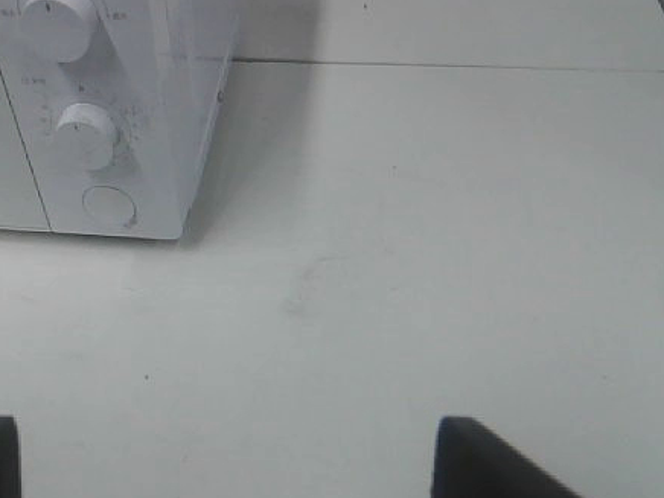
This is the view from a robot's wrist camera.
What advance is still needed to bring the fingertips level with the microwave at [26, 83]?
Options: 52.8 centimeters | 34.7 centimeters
34.7 centimeters

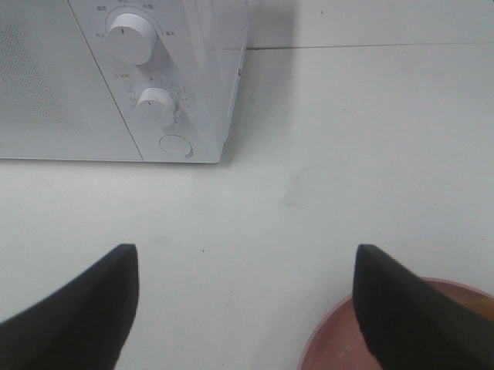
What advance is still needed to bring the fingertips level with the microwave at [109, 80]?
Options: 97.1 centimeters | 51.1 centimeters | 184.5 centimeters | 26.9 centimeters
26.9 centimeters

